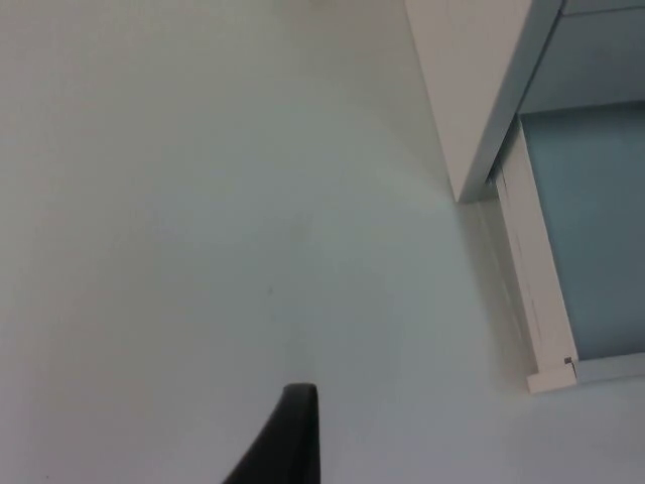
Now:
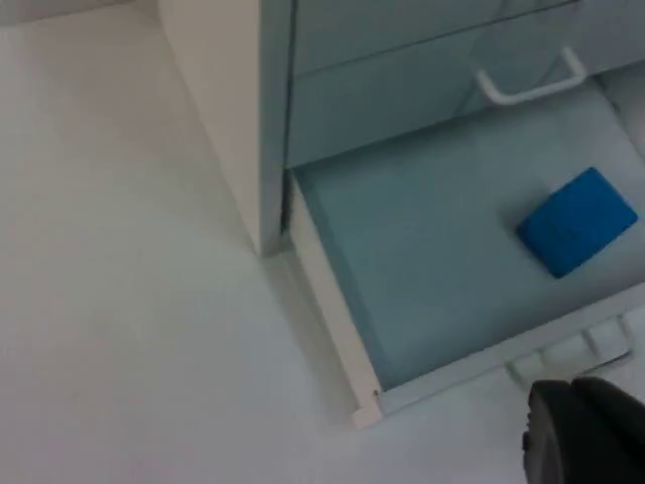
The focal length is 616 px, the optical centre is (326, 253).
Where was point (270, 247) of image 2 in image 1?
[470, 194]
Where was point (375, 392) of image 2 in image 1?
[568, 359]
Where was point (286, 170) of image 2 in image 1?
[516, 116]
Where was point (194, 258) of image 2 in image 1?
[391, 191]
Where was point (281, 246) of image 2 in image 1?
[482, 195]
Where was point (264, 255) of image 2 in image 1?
[461, 201]
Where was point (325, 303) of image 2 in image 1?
[520, 260]
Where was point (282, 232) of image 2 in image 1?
[488, 181]
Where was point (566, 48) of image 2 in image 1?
out of view
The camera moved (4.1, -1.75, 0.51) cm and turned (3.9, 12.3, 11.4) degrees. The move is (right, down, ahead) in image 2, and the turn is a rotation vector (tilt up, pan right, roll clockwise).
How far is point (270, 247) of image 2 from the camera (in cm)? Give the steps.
In image 1: (470, 194)
Lens distortion: small
With the camera's turn undone = (470, 194) rotated by (-3.9, -12.3, -11.4) degrees = (326, 223)
Parallax in x = 326 − 270 = 56 px
Pixels from centre = 326 − 326 = 0 px
Depth = (focal length × move right − pixels from centre × move ahead) ÷ parallax = (616 × 4.1 − 0 × 0.51) ÷ 56 = (2525.6 − 0) ÷ 56 = 2525.6 ÷ 56 = 45.1 cm
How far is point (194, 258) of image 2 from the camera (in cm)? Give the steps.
In image 1: (391, 191)
Lens distortion: small
With the camera's turn undone = (391, 191) rotated by (-3.9, -12.3, -11.4) degrees = (250, 234)
Parallax in x = 250 − 194 = 56 px
Pixels from centre = 250 − 326 = -76 px
Depth = (focal length × move right − pixels from centre × move ahead) ÷ parallax = (616 × 4.1 − (-76) × 0.51) ÷ 56 = (2525.6 − (-38.76)) ÷ 56 = 2564.36 ÷ 56 = 45.8 cm
